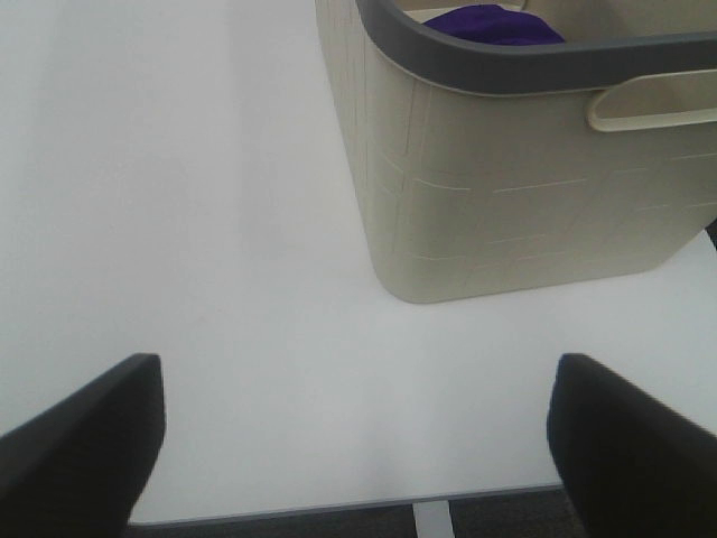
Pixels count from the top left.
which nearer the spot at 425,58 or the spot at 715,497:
The spot at 715,497
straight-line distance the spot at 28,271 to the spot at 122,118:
0.151m
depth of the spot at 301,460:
0.324m
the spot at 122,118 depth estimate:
0.466m
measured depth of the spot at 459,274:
0.344m
